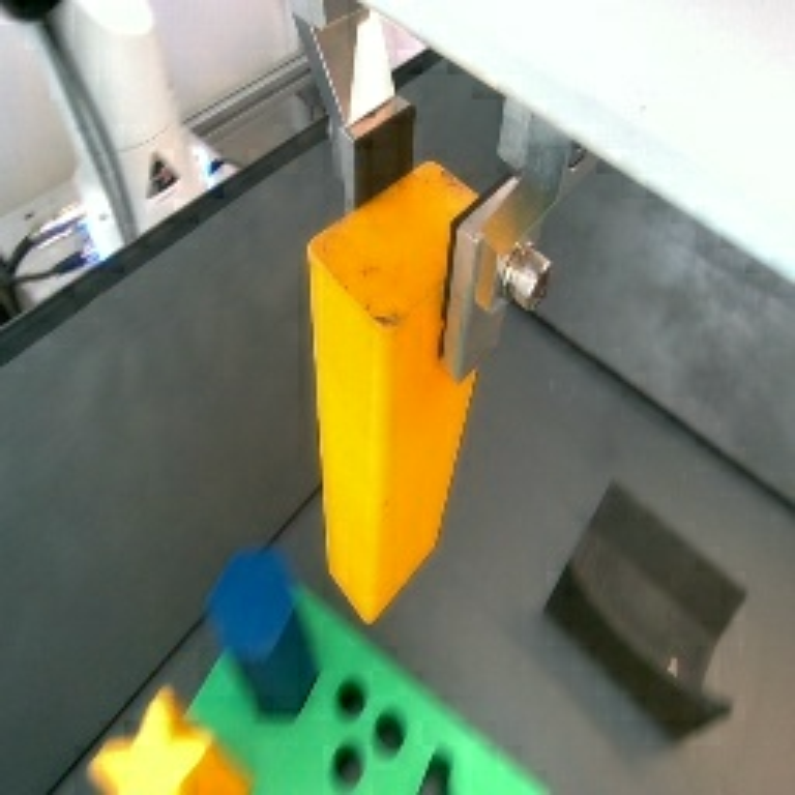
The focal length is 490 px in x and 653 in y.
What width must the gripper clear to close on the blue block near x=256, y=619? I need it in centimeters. 4.1 cm
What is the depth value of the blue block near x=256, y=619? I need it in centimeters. 26.5 cm
